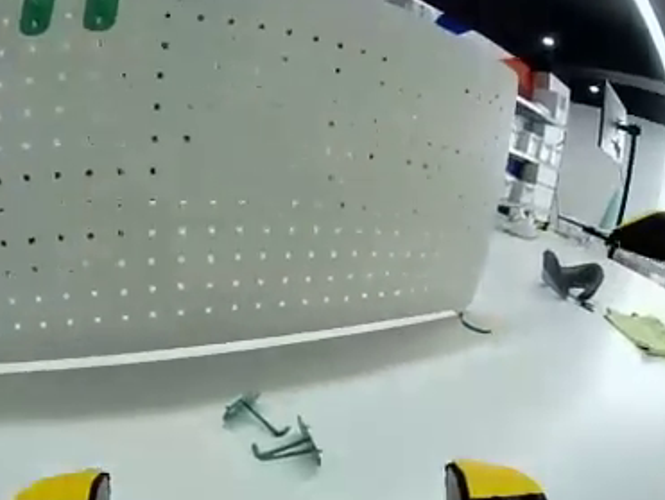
Please tell me whether the spot at pixel x=4, y=135 or the spot at pixel x=502, y=232 is farther from the camera. Answer in a sentence.
In terms of distance to the camera, between the spot at pixel x=4, y=135 and the spot at pixel x=502, y=232 the larger belongs to the spot at pixel x=502, y=232.
Please tell me whether the spot at pixel x=43, y=201 or the spot at pixel x=275, y=106 is farther from the camera. Answer in a sentence.
In terms of distance to the camera, between the spot at pixel x=43, y=201 and the spot at pixel x=275, y=106 the larger belongs to the spot at pixel x=275, y=106.
Please tell me whether the spot at pixel x=24, y=336 or the spot at pixel x=391, y=94 is farther from the camera. Answer in a sentence.
In terms of distance to the camera, between the spot at pixel x=24, y=336 and the spot at pixel x=391, y=94 the larger belongs to the spot at pixel x=391, y=94.
What's the spatial distance between the spot at pixel x=43, y=201 and the spot at pixel x=275, y=106? Answer in a sentence.
Going straight from the spot at pixel x=43, y=201 to the spot at pixel x=275, y=106 covers 20.4 cm.
How far is the spot at pixel x=561, y=155 from where the picture was taken? Answer in a sentence.
The camera's distance to the spot at pixel x=561, y=155 comes out to 413.4 cm.
What's the spatial distance between the spot at pixel x=502, y=232 and the spot at pixel x=4, y=135? Answer in a sentence.
The distance from the spot at pixel x=502, y=232 to the spot at pixel x=4, y=135 is 147.3 cm.
How far apart, point to point, are the spot at pixel x=24, y=336 and the spot at pixel x=391, y=94? Answer in a sentence.
The estimated distance from the spot at pixel x=391, y=94 to the spot at pixel x=24, y=336 is 41.7 cm.
